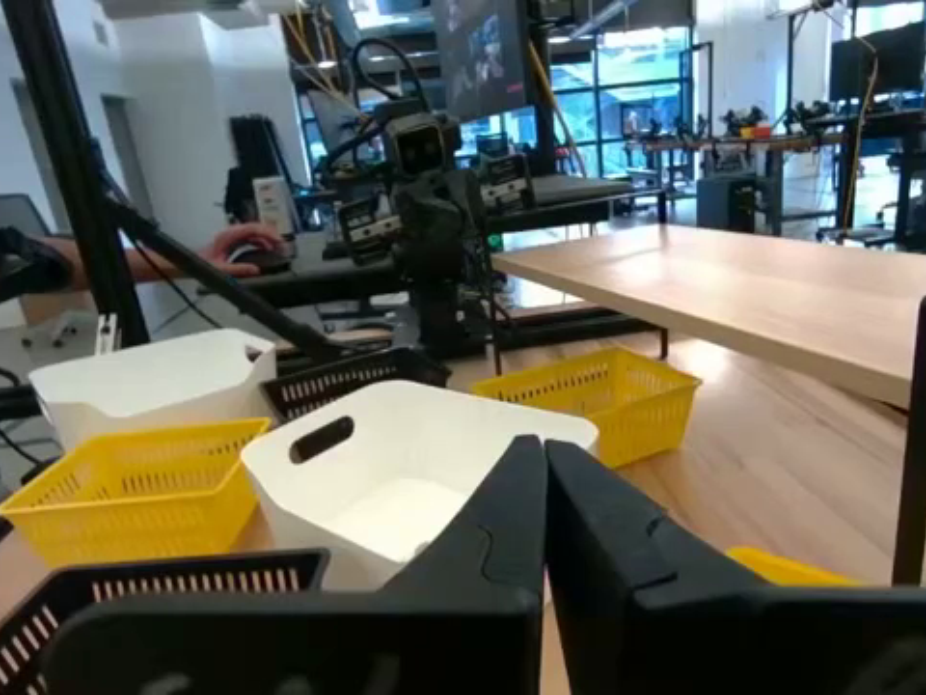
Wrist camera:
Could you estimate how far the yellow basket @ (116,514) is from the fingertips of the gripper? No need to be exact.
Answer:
0.39 m
